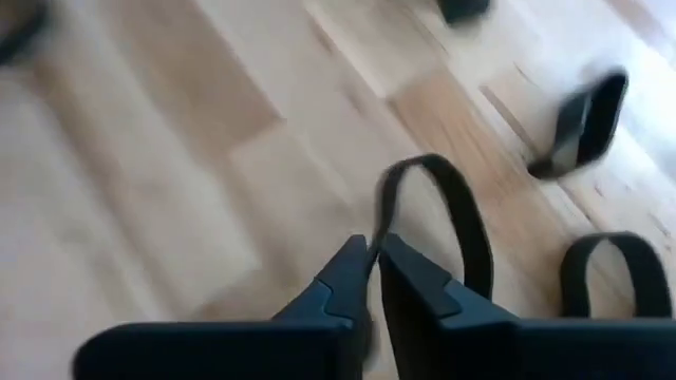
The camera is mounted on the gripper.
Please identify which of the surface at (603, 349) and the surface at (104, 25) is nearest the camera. The surface at (603, 349).
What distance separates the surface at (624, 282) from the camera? It's 152 mm away.
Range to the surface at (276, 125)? 160 mm or so.
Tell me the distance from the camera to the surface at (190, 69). That's 164 mm.
